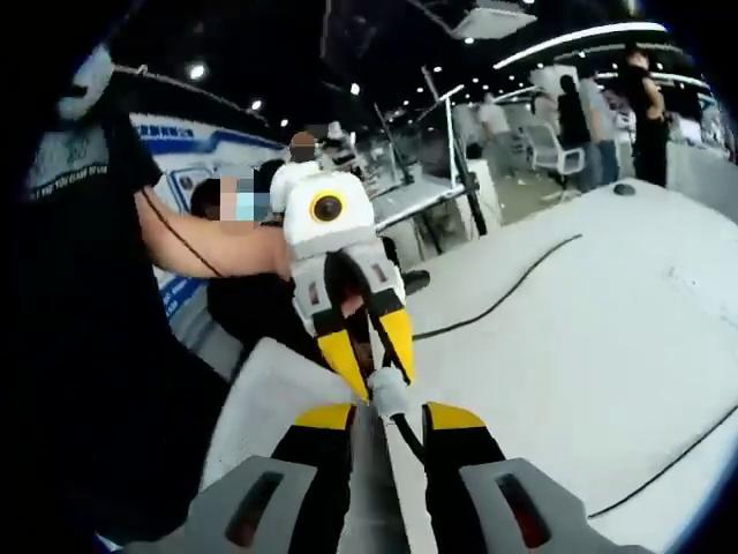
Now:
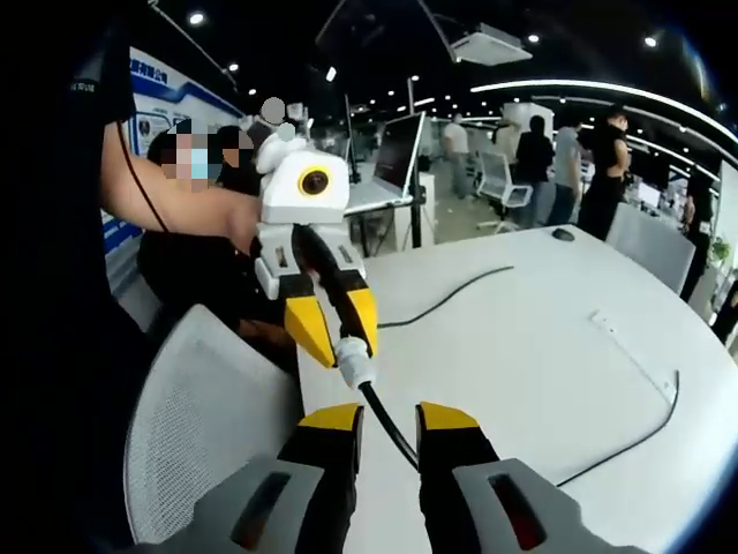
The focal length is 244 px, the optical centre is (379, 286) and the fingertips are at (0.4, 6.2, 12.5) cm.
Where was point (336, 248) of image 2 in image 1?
[369, 269]
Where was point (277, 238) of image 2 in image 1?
[310, 272]
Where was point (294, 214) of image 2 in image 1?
[319, 244]
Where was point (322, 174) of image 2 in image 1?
[333, 199]
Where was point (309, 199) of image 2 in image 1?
[327, 226]
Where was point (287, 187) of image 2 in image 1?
[302, 220]
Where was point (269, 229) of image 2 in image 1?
[301, 264]
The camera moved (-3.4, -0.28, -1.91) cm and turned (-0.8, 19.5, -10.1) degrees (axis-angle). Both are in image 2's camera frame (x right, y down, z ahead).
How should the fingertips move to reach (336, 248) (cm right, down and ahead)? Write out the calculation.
In image 1: (369, 269)
Lens distortion: small
With the camera's turn undone = (369, 269) rotated by (0.8, -19.5, 10.1) degrees = (285, 255)
Shift in x = 285 − 336 = -51 px
Pixels from centre = 285 − 379 = -94 px
Depth = (focal length × move right − pixels from centre × move ahead) / shift = (244 × (-3.4) − (-94) × (-1.91)) / (-51) = (-829.6 − 179.54) / (-51) = -1009.14 / (-51) = 19.8 cm
Right of the camera = (x − centre x) × depth / focal length = (336 − 379) × 19.8 / 244 = -3.5 cm
Down from the camera = (y − centre y) × depth / focal length = (248 − 286) × 19.8 / 244 = -3.1 cm
Offset = (right, down, depth) − fingertips = (-3.5, -3.1, 19.8) − (0.4, 6.2, 12.5) = (-3.9, -9.3, 7.3) cm
Between the fingers? no
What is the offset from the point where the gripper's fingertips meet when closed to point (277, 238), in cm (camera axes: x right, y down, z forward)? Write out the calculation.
In image 1: (310, 272)
Lens distortion: small
With the camera's turn undone = (310, 272) rotated by (0.8, -19.5, 10.1) degrees = (211, 244)
Shift in x = 211 − 277 = -66 px
Pixels from centre = 211 − 379 = -168 px
Depth = (focal length × move right − pixels from centre × move ahead) / shift = (244 × (-3.4) − (-168) × (-1.91)) / (-66) = (-829.6 − 320.88) / (-66) = -1150.48 / (-66) = 17.4 cm
Right of the camera ≈ -7.9 cm
Down from the camera ≈ -3.7 cm
Offset = (right, down, depth) − fingertips = (-7.9, -3.7, 17.4) − (0.4, 6.2, 12.5) = (-8.3, -9.9, 4.9) cm
Between the fingers? no
